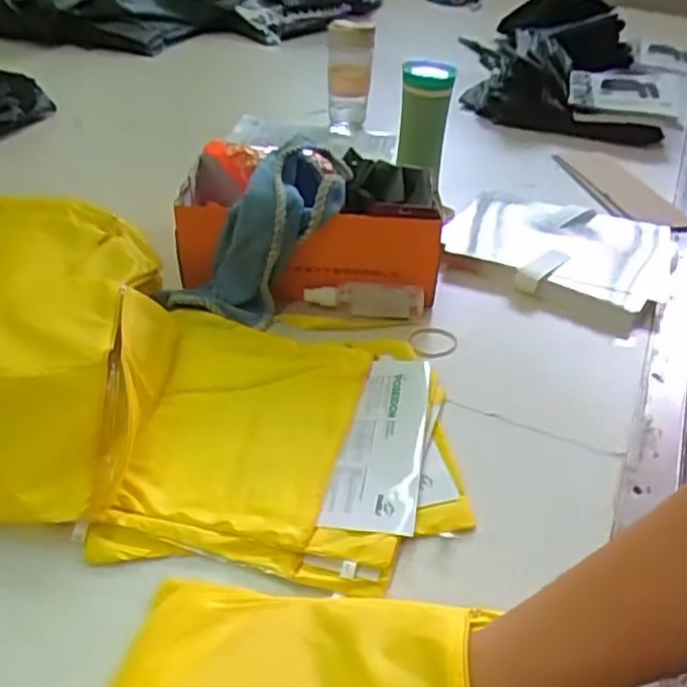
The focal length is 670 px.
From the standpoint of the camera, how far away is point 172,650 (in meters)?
0.40

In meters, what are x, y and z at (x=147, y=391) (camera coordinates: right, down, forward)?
(-0.183, 0.045, 0.638)

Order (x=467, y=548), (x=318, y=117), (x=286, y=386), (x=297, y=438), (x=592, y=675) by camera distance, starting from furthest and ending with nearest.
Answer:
(x=318, y=117)
(x=286, y=386)
(x=297, y=438)
(x=467, y=548)
(x=592, y=675)

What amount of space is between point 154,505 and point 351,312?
0.33 meters

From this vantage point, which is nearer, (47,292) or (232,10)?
(47,292)

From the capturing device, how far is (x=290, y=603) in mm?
452

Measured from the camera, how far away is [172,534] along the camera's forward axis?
531 millimetres

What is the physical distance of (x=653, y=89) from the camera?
1.75m

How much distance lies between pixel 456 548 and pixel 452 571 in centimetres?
2.6

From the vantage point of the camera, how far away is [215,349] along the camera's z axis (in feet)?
2.38

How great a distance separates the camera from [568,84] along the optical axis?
68.19 inches

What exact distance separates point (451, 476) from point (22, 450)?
1.173ft

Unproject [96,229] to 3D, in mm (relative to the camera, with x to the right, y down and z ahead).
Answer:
(-275, -126, 773)

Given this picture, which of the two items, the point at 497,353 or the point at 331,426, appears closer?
the point at 331,426

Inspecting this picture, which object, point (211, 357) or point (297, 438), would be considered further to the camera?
point (211, 357)

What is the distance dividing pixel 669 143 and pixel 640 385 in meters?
1.03

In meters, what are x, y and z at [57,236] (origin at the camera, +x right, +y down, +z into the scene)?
(-0.311, -0.116, 0.758)

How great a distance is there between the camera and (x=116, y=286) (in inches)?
26.85

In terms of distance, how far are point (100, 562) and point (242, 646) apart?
0.540 ft

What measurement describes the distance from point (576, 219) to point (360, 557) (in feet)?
2.40

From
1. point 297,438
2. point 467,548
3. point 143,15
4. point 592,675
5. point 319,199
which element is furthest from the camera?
point 143,15

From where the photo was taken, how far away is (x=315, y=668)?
403 millimetres

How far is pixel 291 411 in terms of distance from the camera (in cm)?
64.8
